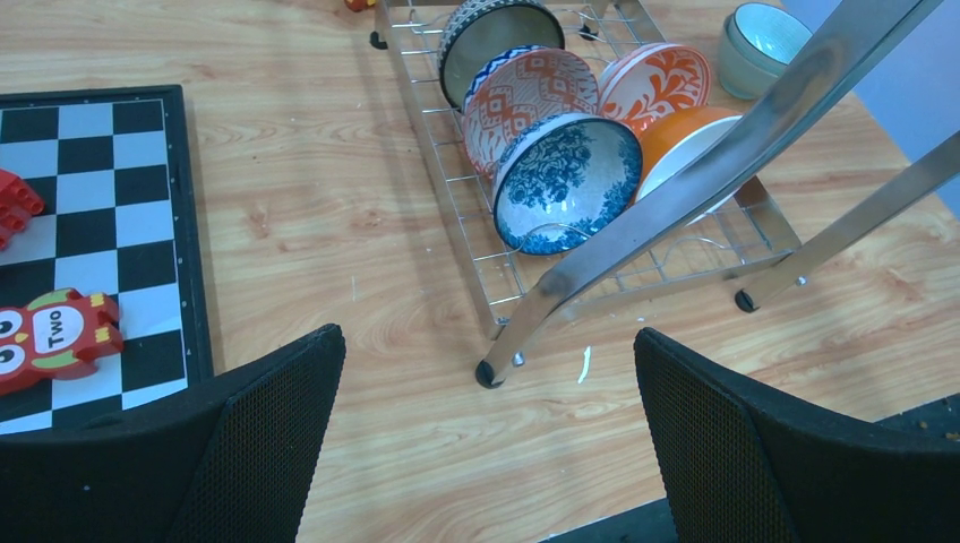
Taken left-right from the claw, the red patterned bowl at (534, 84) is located 1.2 inches to the right.
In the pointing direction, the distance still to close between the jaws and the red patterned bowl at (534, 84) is 10.8 inches.
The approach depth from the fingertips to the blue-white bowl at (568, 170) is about 9.5 inches.
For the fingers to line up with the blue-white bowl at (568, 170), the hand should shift 2.4 inches to the right.
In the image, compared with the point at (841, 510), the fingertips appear higher.
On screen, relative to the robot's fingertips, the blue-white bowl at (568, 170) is higher.
